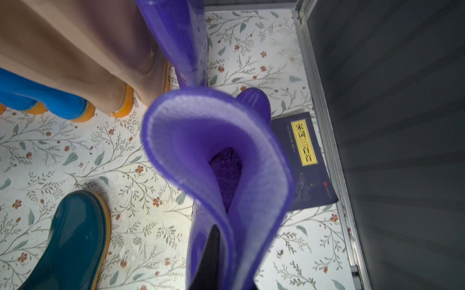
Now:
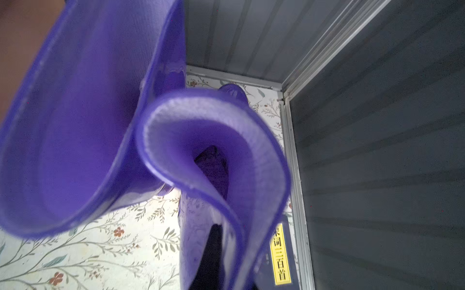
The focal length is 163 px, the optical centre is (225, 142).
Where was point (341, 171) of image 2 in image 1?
[361, 59]
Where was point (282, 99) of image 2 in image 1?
[298, 18]
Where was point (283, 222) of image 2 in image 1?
[306, 118]
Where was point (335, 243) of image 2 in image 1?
[360, 129]
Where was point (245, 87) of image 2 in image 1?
[257, 12]
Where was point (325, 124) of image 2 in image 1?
[343, 22]
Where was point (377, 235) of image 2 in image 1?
[397, 97]
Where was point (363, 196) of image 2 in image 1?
[383, 69]
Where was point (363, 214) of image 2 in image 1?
[384, 86]
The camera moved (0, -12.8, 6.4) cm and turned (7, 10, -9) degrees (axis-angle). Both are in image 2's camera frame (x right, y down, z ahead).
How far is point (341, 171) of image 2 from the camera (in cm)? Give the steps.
Same point in image 1: (361, 59)
Lens distortion: small, but non-square pixels can throw off triangulation
Depth ≈ 32.4 cm
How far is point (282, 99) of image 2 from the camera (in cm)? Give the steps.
Same point in image 1: (298, 18)
Lens distortion: small, but non-square pixels can throw off triangulation
Depth ≈ 48.6 cm
